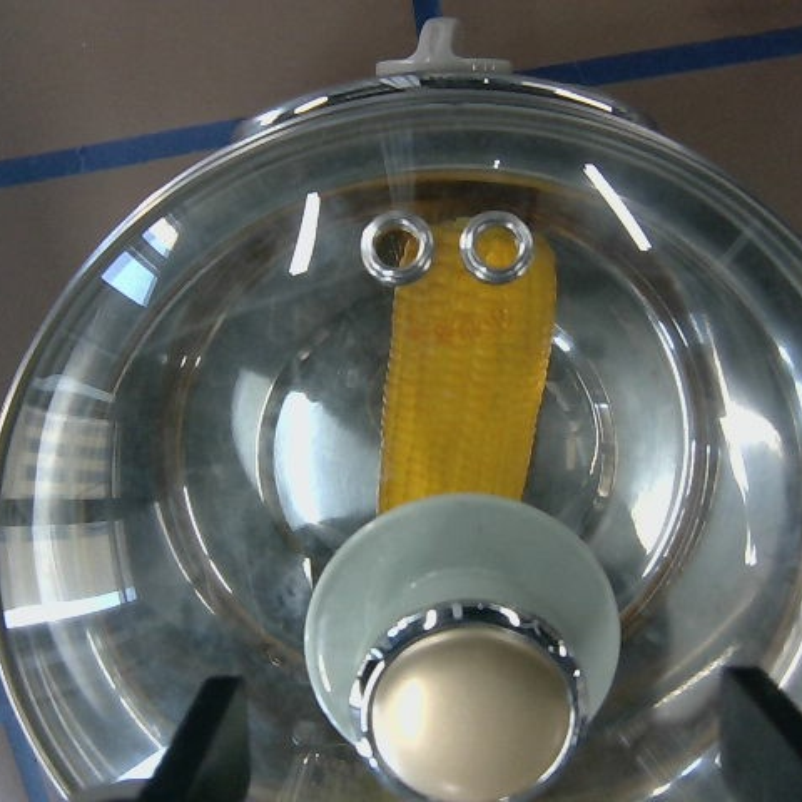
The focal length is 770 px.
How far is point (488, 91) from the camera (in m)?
0.18
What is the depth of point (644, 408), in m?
0.28
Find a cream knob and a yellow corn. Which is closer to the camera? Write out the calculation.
Cream knob: pixel (465, 717), depth ≈ 13.9 cm
Yellow corn: pixel (465, 385), depth ≈ 22.9 cm
Depths: 13.9 < 22.9
Answer: cream knob
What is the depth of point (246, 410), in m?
0.27
